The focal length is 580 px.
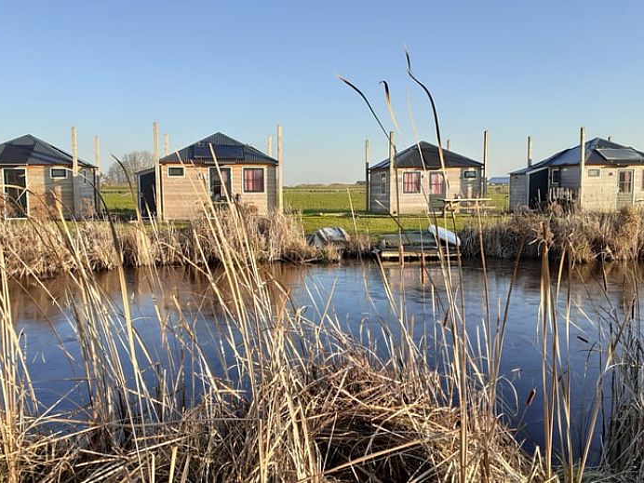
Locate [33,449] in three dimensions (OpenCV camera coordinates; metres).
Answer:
(-1.14, 0.82, 2.26)

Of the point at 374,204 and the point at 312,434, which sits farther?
the point at 374,204

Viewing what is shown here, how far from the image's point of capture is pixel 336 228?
484 inches

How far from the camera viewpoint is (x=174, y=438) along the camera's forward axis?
209 centimetres

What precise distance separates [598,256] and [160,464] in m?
10.4

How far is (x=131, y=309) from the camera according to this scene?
6670 millimetres

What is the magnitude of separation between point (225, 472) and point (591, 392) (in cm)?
294

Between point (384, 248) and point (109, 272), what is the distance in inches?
195

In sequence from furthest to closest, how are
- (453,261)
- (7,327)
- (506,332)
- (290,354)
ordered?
(453,261), (506,332), (290,354), (7,327)

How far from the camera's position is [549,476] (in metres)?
1.78

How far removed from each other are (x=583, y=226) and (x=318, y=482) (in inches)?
392

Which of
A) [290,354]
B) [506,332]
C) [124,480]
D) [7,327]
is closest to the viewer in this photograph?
[124,480]

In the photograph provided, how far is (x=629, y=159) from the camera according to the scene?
18806 mm

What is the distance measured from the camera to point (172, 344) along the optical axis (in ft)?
15.7

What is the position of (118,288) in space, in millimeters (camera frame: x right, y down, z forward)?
(-3051, 712, 8625)

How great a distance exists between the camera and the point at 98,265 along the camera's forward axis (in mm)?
9639

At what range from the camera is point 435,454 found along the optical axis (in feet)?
7.08

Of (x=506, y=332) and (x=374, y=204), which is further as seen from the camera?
(x=374, y=204)

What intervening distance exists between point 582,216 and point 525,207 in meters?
1.47

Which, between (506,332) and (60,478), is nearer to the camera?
(60,478)

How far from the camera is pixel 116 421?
2229 mm

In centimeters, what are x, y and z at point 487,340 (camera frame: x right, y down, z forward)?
(62, 37, 215)

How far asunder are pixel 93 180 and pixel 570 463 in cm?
1857
